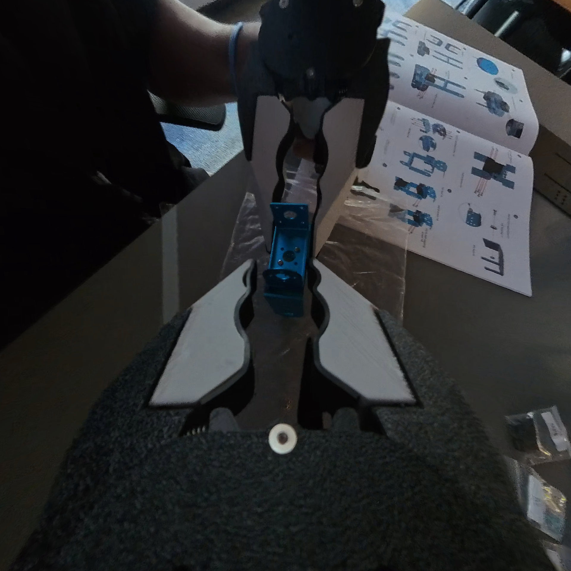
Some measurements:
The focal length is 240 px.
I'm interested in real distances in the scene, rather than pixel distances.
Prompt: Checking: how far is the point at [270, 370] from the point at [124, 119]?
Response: It's about 0.280 metres.

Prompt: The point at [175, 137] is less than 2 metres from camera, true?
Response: Yes.

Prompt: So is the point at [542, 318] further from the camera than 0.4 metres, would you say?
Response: No.

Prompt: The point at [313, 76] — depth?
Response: 0.146 metres, roughly.

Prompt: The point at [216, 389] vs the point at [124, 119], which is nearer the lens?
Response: Pretty sure it's the point at [216, 389].

